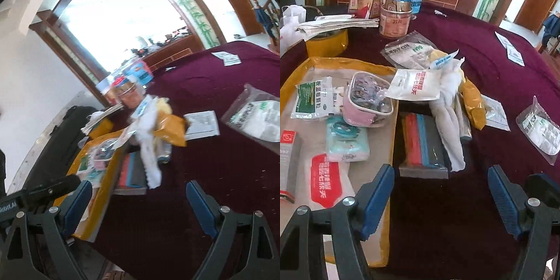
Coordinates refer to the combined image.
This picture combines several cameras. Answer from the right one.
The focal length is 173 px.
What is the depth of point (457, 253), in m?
0.172
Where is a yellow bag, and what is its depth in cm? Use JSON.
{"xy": [473, 103], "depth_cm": 26.9}
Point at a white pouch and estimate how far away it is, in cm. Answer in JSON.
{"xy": [413, 84], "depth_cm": 25.5}
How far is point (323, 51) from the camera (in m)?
0.292
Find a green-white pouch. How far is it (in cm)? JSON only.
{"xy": [311, 99], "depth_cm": 20.3}
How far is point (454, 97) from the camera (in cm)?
29.8
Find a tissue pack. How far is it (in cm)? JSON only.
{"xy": [347, 141], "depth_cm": 18.4}
